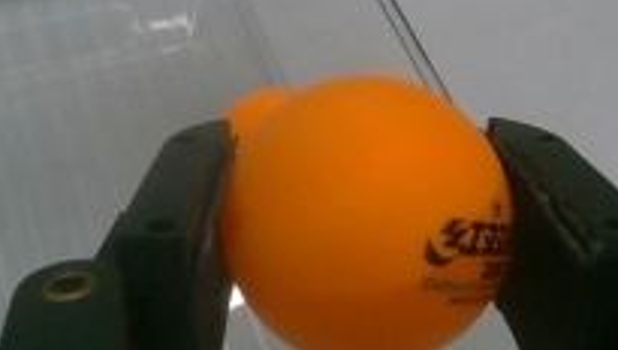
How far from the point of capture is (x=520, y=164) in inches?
2.95

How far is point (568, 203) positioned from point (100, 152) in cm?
16.8

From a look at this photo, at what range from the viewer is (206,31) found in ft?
0.773

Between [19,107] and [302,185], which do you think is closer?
[302,185]

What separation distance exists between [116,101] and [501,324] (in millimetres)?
145

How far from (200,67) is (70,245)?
0.076 m

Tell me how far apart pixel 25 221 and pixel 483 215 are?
15.9 cm

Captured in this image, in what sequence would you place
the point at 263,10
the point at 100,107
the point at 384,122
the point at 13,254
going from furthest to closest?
the point at 263,10 > the point at 100,107 > the point at 13,254 > the point at 384,122

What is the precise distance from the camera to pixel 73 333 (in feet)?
0.205

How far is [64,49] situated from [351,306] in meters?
0.178

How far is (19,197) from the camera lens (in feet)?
0.640

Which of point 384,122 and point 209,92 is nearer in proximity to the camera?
point 384,122

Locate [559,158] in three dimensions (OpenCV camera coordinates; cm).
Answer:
(2.8, -0.2, 7.4)

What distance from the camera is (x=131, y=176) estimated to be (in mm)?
205

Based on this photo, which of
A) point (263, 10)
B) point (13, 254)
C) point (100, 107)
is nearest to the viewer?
point (13, 254)

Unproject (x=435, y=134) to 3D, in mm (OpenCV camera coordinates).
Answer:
(14, -4, 71)

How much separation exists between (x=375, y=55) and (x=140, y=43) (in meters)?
0.088

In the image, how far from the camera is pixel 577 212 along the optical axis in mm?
64

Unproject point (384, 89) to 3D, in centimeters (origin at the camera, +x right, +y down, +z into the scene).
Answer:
(0.9, -1.0, 7.5)

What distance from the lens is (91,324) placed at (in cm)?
6.4

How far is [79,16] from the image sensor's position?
0.740 ft

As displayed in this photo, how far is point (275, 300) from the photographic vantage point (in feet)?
0.268

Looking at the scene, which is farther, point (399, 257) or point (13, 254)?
point (13, 254)
